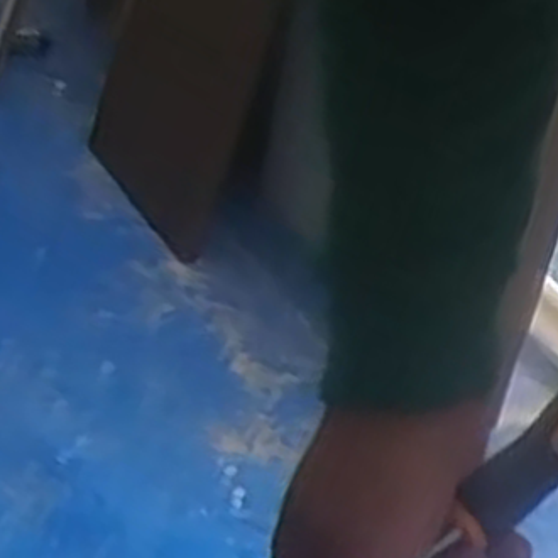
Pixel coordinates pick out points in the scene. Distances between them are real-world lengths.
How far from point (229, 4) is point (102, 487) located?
1.890 feet

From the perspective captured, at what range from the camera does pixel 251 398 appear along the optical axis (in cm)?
139.8

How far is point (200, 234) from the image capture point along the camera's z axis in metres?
1.536

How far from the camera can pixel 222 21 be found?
61.43 inches

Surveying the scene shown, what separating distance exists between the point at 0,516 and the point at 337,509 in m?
0.849

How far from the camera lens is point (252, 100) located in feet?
5.066

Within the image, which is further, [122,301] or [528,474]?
[122,301]

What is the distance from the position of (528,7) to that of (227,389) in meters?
0.973

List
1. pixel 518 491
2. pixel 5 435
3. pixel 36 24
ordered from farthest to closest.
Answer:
pixel 36 24 > pixel 5 435 > pixel 518 491

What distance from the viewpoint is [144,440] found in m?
1.356

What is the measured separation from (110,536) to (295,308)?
345 millimetres

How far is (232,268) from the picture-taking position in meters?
1.515

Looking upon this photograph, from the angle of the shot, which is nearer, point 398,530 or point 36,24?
point 398,530

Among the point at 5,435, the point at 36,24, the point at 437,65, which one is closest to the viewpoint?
the point at 437,65

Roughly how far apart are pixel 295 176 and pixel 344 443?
41.45 inches

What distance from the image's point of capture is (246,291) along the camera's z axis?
1.492 meters

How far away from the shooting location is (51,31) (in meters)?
1.877

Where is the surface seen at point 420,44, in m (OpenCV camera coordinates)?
(0.048, -0.079, 0.458)

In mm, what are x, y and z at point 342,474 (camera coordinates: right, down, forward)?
(22, 69, 482)

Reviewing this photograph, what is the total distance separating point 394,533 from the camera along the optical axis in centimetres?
47.2

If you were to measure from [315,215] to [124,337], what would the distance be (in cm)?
24.8

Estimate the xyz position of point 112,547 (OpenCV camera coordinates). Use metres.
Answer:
(-0.150, 0.243, 1.243)

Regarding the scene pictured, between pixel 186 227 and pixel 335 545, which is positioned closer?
pixel 335 545
